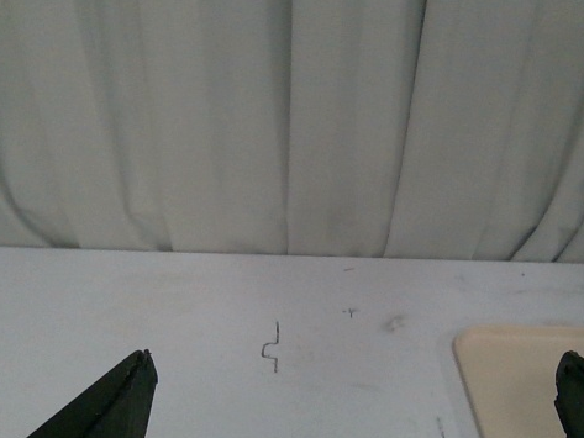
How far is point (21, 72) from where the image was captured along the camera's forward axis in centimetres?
49.6

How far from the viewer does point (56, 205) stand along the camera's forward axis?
0.59 meters

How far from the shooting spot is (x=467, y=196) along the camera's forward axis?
546 mm

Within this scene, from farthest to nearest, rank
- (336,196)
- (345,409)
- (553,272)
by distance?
1. (553,272)
2. (336,196)
3. (345,409)

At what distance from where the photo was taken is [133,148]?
536 millimetres

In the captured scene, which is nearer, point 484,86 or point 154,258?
point 484,86

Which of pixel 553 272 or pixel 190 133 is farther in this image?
pixel 553 272

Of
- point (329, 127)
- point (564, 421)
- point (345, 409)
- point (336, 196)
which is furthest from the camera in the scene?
point (336, 196)

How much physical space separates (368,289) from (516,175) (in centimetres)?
20.4

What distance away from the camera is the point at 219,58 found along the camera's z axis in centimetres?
47.4

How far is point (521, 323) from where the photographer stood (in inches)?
19.60

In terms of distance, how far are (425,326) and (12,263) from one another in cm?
49.5

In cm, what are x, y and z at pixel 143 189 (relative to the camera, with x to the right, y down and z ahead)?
(-16.8, -3.3, 56.5)

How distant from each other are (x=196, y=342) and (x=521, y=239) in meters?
0.40

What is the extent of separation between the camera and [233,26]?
1.511 feet

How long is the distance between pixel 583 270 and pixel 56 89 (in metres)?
0.63

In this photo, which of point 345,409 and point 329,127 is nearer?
point 345,409

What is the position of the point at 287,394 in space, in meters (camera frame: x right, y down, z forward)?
(-0.004, 0.150, 0.414)

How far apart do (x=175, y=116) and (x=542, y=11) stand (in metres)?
0.35

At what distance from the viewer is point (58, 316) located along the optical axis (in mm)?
514

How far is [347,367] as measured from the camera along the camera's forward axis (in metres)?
0.44

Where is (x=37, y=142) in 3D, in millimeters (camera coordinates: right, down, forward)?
(-273, -82, 538)

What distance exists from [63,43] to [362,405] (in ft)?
1.39
